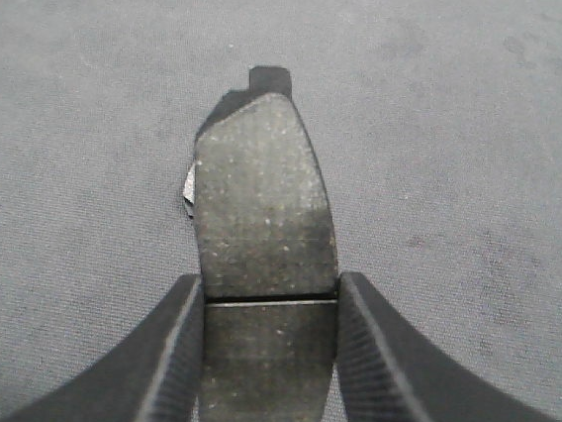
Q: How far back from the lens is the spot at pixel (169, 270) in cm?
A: Roughly 35.4 cm from the viewpoint.
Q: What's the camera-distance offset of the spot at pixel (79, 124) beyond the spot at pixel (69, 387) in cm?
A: About 34.9 cm further away.
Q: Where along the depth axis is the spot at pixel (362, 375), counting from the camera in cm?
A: About 9.7 cm.
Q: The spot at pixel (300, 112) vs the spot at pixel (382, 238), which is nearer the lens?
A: That would be the spot at pixel (382, 238).
